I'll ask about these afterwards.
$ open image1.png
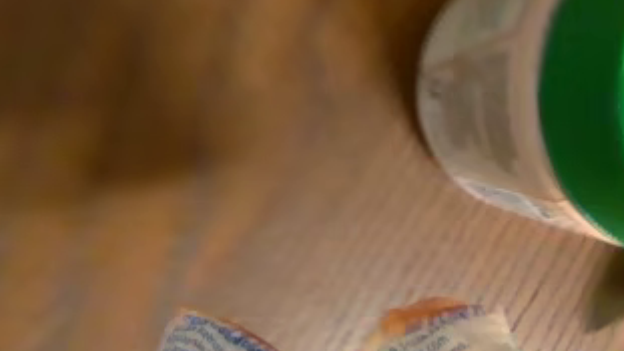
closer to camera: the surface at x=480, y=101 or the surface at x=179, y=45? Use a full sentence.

In this photo, of the surface at x=480, y=101 and the surface at x=179, y=45, the one closer to the camera is the surface at x=480, y=101.

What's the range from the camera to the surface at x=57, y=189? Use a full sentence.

The surface at x=57, y=189 sits 171 millimetres from the camera.

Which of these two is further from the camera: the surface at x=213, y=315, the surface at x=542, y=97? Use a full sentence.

Comparing the surface at x=542, y=97 and the surface at x=213, y=315, the more distant object is the surface at x=213, y=315.

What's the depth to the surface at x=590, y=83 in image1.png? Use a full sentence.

The depth at the surface at x=590, y=83 in image1.png is 109 millimetres.

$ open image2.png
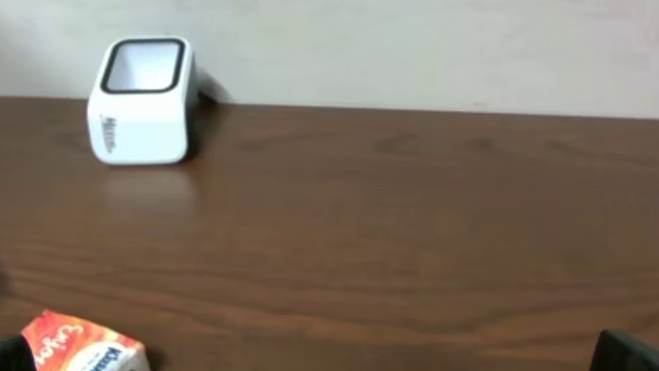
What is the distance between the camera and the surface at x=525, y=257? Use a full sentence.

The z-distance from the camera to the surface at x=525, y=257 is 391 millimetres.

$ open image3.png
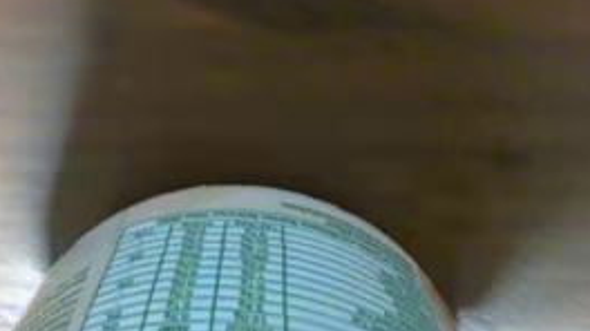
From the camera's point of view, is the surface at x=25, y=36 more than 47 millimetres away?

Yes

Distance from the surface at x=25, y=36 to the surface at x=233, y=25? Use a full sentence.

Going straight from the surface at x=233, y=25 to the surface at x=25, y=36 covers 30 millimetres.

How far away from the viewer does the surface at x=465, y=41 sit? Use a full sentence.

In this image, the depth of the surface at x=465, y=41 is roughly 100 millimetres.

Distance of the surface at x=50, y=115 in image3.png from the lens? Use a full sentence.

The z-distance from the camera to the surface at x=50, y=115 in image3.png is 106 millimetres.

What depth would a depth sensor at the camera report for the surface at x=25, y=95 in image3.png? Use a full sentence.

The surface at x=25, y=95 in image3.png appears at a camera distance of 105 millimetres.

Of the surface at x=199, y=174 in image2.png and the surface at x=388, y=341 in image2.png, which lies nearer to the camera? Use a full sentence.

Between the surface at x=199, y=174 in image2.png and the surface at x=388, y=341 in image2.png, the lens is nearest to the surface at x=388, y=341 in image2.png.

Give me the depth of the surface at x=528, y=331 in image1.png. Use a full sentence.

The camera's distance to the surface at x=528, y=331 in image1.png comes out to 203 millimetres.

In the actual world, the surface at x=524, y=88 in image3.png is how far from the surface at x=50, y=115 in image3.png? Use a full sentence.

The distance from the surface at x=524, y=88 in image3.png to the surface at x=50, y=115 in image3.png is 67 millimetres.

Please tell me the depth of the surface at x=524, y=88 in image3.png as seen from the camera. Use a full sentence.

The camera sees the surface at x=524, y=88 in image3.png at a depth of 101 millimetres.

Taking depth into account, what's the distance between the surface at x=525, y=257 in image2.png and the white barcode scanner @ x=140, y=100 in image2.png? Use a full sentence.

Measured in 3D, the distance from the surface at x=525, y=257 in image2.png to the white barcode scanner @ x=140, y=100 in image2.png is 337 millimetres.

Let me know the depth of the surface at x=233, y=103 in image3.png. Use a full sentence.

The distance from the camera to the surface at x=233, y=103 in image3.png is 104 millimetres.

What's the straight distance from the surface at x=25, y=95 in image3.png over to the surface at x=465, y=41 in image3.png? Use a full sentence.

The surface at x=465, y=41 in image3.png lies at a distance from the surface at x=25, y=95 in image3.png of about 63 millimetres.

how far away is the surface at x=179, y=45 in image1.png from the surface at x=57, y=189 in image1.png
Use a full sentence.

The segment joining the surface at x=57, y=189 in image1.png and the surface at x=179, y=45 in image1.png has a length of 50 millimetres.

